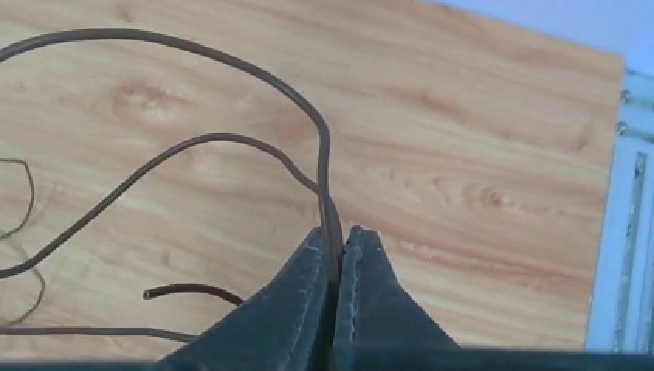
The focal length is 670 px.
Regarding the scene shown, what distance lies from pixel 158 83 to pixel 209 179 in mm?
86

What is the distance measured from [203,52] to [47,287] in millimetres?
204

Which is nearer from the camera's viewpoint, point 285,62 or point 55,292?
point 55,292

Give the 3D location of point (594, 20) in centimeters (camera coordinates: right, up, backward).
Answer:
(21.2, 13.0, -51.1)

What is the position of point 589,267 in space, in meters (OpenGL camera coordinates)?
(0.197, -0.061, -0.488)

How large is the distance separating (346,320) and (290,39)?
453 mm

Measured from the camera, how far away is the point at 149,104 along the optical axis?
0.50 metres

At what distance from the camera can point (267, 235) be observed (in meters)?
0.48

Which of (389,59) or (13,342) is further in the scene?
(389,59)

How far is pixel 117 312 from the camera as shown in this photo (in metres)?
0.46

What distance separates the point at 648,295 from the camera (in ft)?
1.69

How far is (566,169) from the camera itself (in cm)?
50.9

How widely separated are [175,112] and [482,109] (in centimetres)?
23.6

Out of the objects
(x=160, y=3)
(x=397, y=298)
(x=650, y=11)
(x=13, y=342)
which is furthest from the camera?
(x=160, y=3)

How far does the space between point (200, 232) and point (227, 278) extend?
3.8cm

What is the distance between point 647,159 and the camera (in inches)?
21.41

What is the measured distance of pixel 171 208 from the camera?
18.93 inches

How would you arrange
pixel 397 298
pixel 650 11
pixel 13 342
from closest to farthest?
pixel 397 298
pixel 13 342
pixel 650 11

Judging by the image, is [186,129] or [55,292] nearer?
[55,292]

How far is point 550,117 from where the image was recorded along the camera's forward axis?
0.52 metres

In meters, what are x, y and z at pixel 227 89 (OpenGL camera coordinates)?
(-0.075, 0.073, -0.509)

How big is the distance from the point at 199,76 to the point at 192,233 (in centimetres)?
12.1

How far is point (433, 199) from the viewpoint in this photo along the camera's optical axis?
49.5cm
